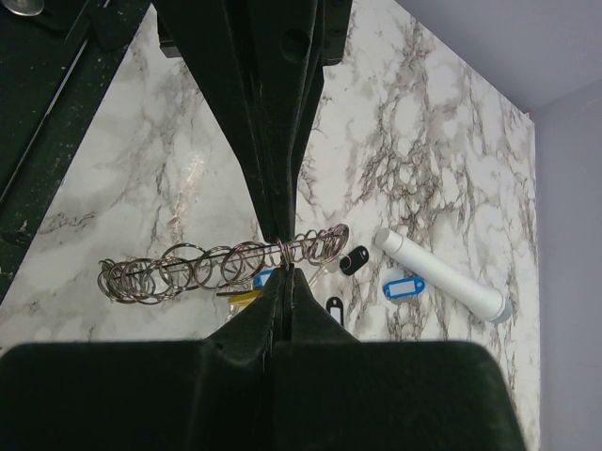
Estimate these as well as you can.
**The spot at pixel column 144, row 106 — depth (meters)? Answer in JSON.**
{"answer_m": 0.337}

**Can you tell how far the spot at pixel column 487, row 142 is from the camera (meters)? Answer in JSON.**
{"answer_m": 0.647}

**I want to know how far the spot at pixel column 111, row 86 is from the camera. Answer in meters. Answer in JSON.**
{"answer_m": 0.324}

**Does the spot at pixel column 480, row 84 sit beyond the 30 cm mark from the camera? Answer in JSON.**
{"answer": true}

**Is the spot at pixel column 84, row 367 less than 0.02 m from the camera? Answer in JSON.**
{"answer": false}

